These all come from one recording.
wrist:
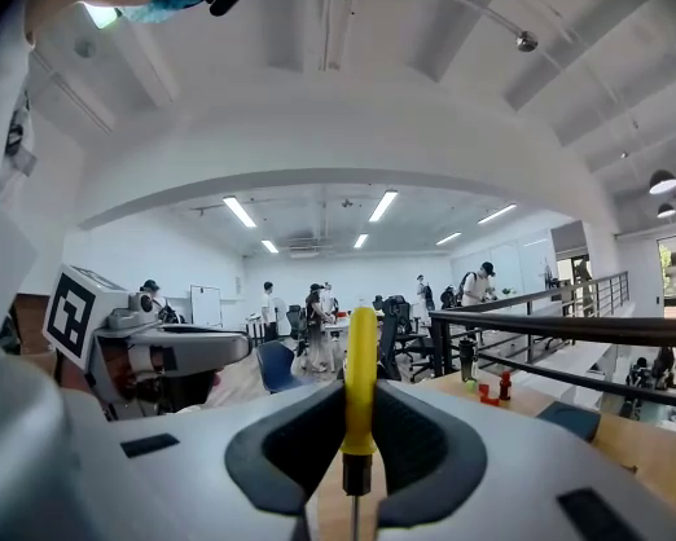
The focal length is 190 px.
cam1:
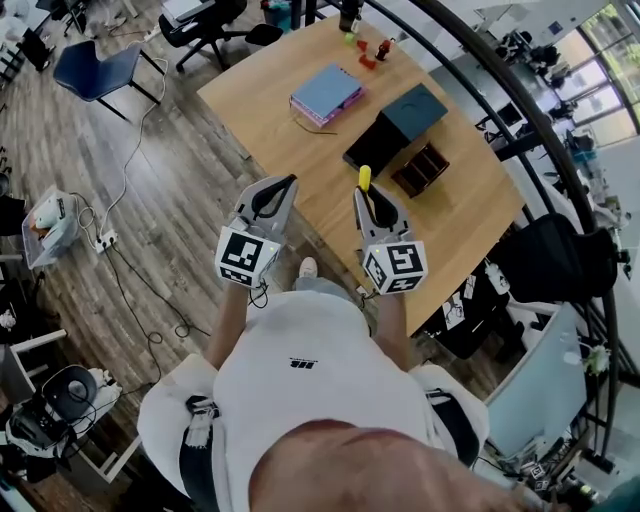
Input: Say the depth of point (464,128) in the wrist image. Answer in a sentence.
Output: It's about 161 centimeters away.
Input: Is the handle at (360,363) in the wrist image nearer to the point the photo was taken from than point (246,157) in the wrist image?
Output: yes
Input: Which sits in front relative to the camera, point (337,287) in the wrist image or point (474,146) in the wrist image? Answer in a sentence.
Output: That would be point (474,146) in the wrist image.
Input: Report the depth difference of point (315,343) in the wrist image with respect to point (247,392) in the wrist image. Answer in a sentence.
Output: Depth difference is 84 centimeters.
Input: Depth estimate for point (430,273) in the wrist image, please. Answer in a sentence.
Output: It's 522 centimeters away.
